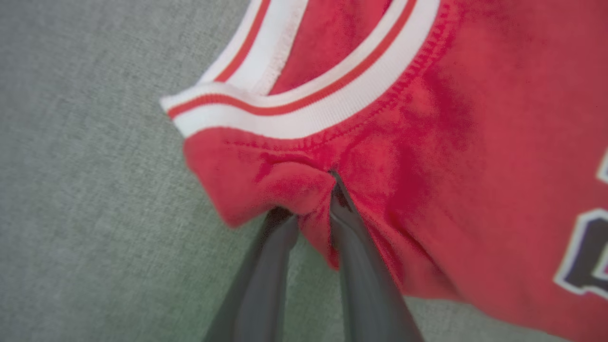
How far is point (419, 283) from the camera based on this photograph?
0.085 meters

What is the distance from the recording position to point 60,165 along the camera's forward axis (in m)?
0.083

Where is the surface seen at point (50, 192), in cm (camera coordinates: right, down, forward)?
(-9.6, 1.1, 8.2)

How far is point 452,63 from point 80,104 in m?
0.143

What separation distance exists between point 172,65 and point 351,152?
0.257 ft

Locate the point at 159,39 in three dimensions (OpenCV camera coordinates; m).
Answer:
(-0.059, -0.050, 0.091)

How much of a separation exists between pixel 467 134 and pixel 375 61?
0.137 ft

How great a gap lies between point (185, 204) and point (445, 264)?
0.094 metres

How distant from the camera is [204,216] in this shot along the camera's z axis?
86 millimetres

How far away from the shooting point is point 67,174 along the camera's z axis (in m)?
0.083

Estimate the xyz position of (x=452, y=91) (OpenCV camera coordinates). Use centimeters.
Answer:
(5.3, -2.6, 8.3)

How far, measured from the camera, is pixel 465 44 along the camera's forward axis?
0.274 feet

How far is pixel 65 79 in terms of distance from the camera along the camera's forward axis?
8.7cm

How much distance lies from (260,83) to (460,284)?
10.1cm

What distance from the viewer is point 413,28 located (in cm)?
8.6

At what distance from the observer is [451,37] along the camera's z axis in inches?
3.36

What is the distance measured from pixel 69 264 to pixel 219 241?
2.21 inches

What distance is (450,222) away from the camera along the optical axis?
0.077m
